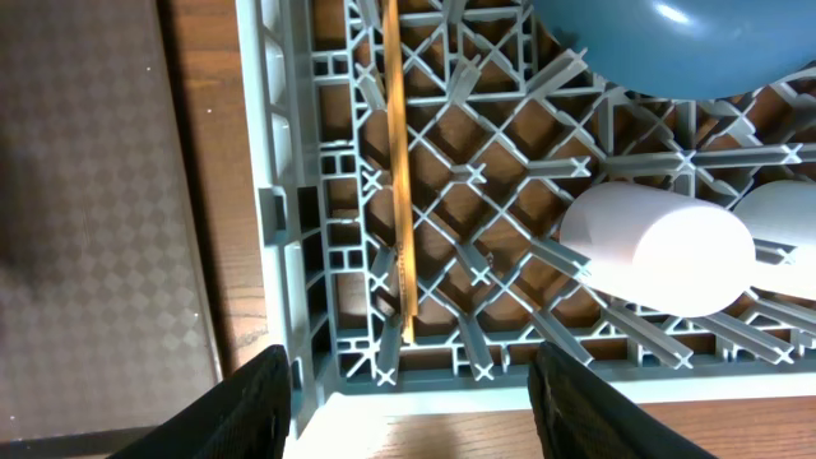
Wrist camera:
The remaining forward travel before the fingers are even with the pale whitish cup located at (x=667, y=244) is 10.4 centimetres.
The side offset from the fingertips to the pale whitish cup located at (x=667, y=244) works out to 12.5 centimetres right.
